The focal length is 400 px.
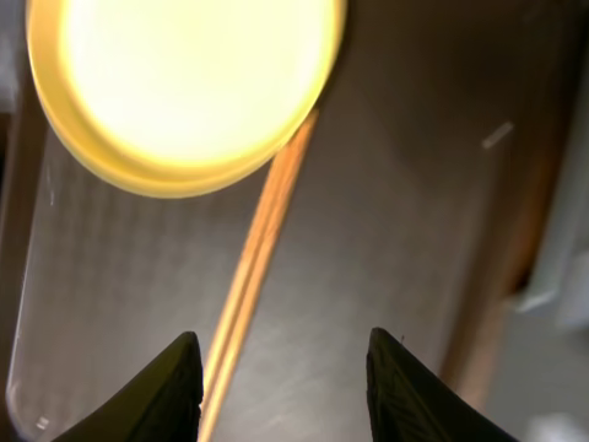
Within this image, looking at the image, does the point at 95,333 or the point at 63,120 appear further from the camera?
the point at 95,333

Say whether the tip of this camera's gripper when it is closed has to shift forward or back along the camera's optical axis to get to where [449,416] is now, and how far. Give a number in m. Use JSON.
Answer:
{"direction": "back", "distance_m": 0.036}

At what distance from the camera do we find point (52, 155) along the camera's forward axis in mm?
257

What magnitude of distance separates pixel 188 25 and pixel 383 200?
15.5 cm

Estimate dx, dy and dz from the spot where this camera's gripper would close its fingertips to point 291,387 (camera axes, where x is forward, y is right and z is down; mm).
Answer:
(148, 3, 67)

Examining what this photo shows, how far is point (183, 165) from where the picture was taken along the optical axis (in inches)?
9.45

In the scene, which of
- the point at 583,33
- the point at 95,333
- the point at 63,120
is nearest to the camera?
the point at 583,33

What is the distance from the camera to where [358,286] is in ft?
0.760

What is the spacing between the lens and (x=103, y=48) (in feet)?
0.791

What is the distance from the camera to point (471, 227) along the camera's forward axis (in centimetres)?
21.9

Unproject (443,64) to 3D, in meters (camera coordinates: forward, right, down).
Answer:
(0.215, 0.079, -0.083)

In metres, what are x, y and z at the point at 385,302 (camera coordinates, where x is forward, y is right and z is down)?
(0.230, 0.052, 0.046)

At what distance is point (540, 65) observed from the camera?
20.7 centimetres

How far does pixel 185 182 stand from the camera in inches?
9.22

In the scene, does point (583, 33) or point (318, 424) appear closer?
point (583, 33)

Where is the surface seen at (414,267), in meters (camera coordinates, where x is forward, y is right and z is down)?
(0.226, 0.067, 0.026)

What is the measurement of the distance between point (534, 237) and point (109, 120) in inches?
9.99

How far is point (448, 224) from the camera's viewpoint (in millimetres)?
221

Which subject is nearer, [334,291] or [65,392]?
[334,291]

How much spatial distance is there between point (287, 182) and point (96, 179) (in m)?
0.127

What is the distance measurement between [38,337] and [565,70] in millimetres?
358

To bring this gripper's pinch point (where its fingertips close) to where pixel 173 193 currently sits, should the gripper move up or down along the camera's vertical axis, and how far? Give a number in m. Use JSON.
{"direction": "up", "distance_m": 0.051}

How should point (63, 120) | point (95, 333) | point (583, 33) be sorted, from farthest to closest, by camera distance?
point (95, 333) → point (63, 120) → point (583, 33)

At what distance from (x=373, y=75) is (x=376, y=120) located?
2.5 centimetres

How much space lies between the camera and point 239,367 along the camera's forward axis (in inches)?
9.73

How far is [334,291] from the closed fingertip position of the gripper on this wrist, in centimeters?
14.2

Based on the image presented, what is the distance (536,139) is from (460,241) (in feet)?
0.211
